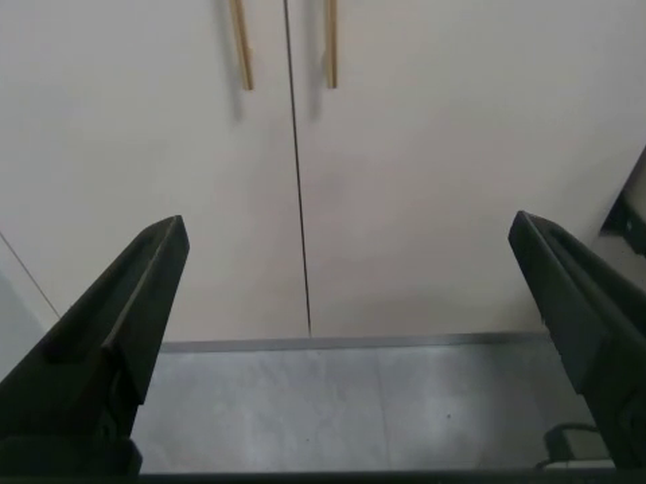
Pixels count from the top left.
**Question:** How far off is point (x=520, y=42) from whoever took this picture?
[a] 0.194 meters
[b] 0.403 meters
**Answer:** b

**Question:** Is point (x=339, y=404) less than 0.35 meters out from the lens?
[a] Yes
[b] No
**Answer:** b

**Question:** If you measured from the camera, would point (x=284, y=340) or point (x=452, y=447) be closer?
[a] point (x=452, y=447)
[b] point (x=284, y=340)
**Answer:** a

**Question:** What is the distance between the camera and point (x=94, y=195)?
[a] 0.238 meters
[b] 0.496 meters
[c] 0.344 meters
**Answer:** b

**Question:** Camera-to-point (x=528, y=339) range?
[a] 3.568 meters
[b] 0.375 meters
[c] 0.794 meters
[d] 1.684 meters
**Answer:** c

